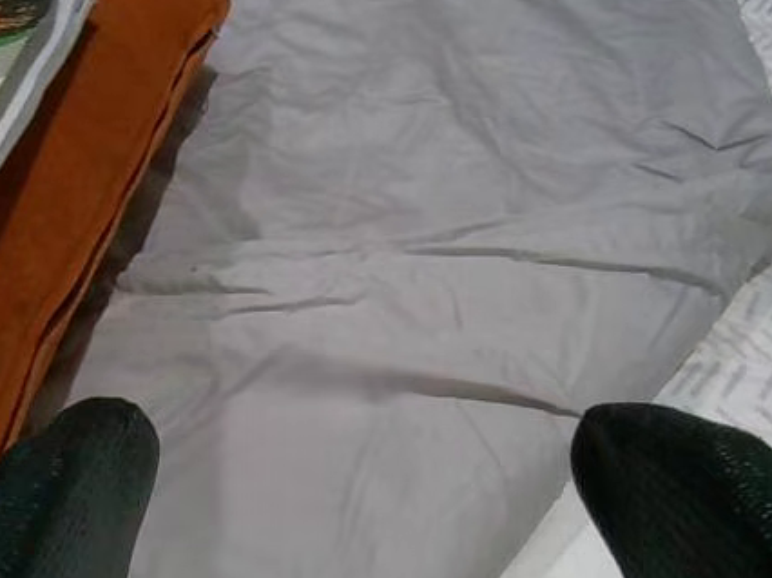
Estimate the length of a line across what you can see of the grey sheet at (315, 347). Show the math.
Actual span ≈ 31.1 cm
Edge pixels: (87, 347), (693, 347)
Apparent span = 693 − 87 = 606 px
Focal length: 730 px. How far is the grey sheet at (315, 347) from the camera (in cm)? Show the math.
Distance = focal length × actual span ÷ apparent span = 730 × 31.1 ÷ 606 = 37.5 cm
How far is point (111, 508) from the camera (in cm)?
8.6
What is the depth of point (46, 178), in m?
0.291
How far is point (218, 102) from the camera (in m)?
0.525
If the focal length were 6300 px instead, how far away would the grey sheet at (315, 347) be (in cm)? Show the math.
Distance = focal length × actual span ÷ apparent span = 6300 × 31.1 ÷ 606 = 323.3 cm
